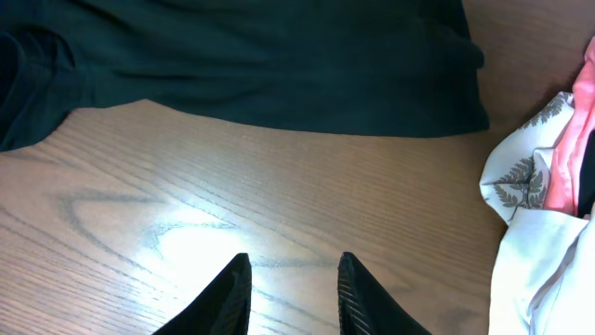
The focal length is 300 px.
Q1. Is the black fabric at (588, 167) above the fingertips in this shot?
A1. yes

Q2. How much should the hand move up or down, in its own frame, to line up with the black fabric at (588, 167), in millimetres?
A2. down 48 mm

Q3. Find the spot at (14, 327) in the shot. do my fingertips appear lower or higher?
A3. higher

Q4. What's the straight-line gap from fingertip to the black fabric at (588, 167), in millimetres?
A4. 338 mm

